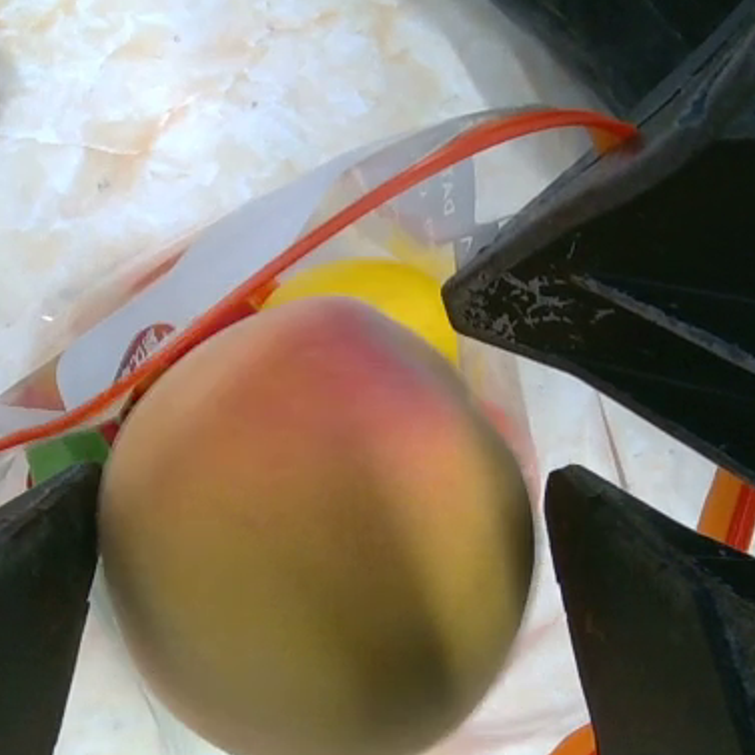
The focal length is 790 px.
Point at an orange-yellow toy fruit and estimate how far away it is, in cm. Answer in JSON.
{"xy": [319, 533], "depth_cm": 11.8}
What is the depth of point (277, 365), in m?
0.128
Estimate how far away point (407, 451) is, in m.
0.121
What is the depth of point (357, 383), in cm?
12.5
